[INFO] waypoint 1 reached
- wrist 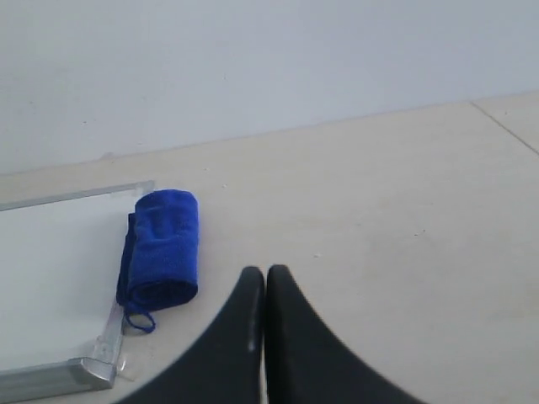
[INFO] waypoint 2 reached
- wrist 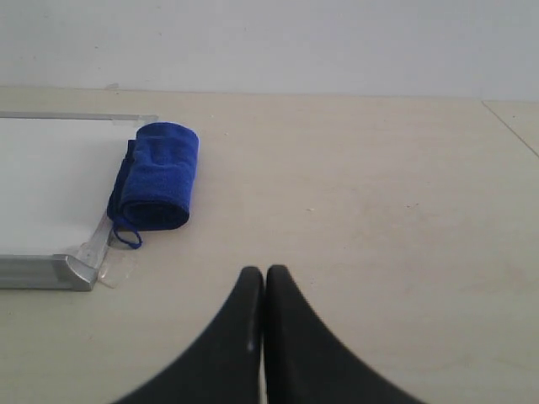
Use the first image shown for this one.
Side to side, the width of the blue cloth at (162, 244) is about 8.0 centimetres.
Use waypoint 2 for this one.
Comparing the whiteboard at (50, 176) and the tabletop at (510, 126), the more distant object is the tabletop.
